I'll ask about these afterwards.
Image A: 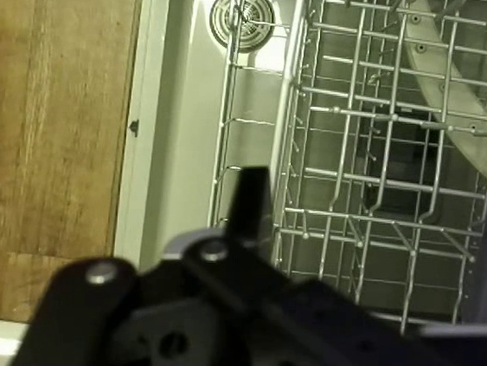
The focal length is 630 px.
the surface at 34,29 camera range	105.3 cm
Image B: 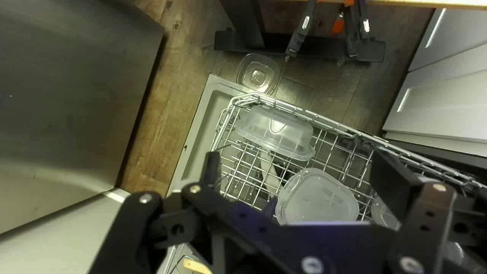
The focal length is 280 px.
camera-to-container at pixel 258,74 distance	116.6 cm
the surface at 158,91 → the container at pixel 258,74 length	48.0 cm
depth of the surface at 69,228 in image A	109.5 cm
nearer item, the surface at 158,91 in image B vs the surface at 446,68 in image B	the surface at 446,68 in image B
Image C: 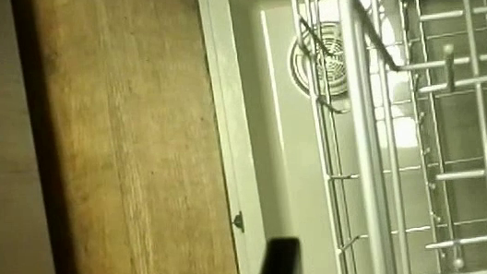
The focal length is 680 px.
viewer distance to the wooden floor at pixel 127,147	100.5 cm
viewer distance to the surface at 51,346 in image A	9.7 cm
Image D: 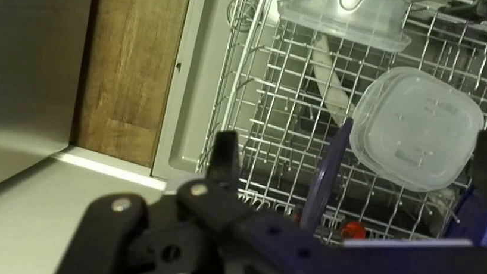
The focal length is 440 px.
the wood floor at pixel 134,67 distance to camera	127.1 cm
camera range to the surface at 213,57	104.1 cm
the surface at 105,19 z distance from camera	124.3 cm
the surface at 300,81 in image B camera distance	114.4 cm
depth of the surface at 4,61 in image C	94.0 cm
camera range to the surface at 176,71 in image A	85.5 cm
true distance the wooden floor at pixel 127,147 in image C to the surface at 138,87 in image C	8.6 cm
